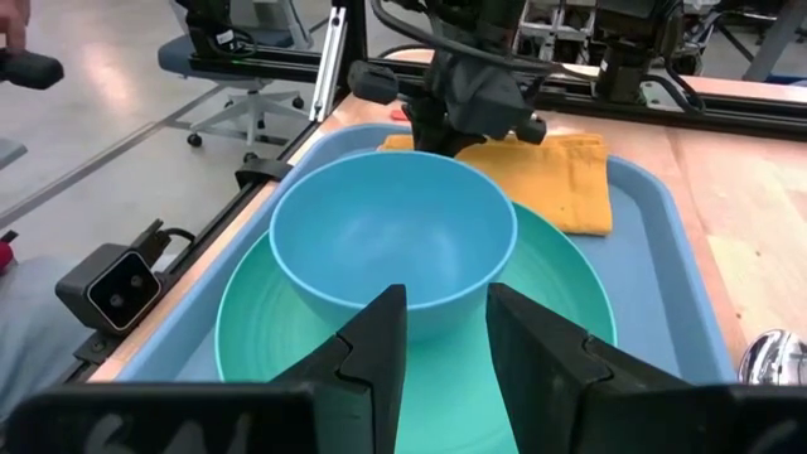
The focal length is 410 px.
> Would the yellow napkin near <550, 175> sit on the right once the photo is rotated through 180 degrees?
no
> Pushing the yellow napkin near <550, 175> from its left side in the image, would it travel toward the edge or the middle of the photo?
the edge
> Which side of centre would the blue tray near <643, 260> appear on in a copy of this photo wrongly mirrored left-to-right once, left or right?
left
